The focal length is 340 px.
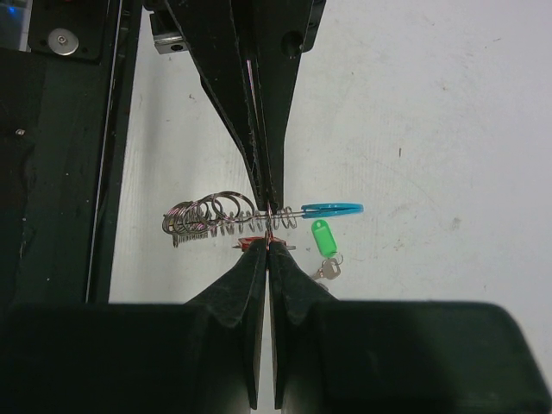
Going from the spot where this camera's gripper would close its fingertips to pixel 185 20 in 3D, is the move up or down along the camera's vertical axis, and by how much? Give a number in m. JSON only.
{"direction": "up", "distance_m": 0.077}

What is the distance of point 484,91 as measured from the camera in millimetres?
505

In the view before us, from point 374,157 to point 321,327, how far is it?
1.444 ft

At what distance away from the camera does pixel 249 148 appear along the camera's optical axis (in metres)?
0.14

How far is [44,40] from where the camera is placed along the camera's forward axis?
13.96 inches

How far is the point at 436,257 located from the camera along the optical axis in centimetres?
46.5

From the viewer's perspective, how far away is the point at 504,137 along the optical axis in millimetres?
509

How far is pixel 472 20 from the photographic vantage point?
0.51 m

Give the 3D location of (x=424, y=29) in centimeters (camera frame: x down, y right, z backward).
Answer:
(-25.5, 21.8, -48.6)

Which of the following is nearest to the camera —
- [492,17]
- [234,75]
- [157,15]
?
[234,75]

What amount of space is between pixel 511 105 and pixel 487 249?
22.7 cm

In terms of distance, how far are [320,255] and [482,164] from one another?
287 millimetres

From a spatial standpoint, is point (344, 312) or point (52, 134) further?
point (52, 134)

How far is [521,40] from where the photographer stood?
53.1 cm

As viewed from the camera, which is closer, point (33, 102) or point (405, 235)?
point (33, 102)

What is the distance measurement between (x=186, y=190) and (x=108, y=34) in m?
0.19

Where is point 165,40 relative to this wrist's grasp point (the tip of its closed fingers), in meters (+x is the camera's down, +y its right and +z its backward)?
(-0.097, -0.049, -0.011)

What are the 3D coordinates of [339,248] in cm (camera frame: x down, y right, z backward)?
(5.4, 8.2, -42.9)

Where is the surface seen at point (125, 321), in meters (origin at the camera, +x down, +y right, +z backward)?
(0.011, -0.014, -0.032)

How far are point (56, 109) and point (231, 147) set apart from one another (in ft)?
0.62

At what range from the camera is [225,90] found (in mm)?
125

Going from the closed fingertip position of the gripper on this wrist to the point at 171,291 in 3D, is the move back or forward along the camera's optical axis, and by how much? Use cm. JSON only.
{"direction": "forward", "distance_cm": 22.7}

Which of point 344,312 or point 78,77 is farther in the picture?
point 78,77

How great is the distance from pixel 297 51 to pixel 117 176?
12.22 inches

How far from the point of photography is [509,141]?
0.51 metres

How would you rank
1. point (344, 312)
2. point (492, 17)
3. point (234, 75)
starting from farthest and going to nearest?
point (492, 17)
point (234, 75)
point (344, 312)

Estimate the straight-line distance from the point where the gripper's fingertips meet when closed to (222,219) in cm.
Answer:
3.7
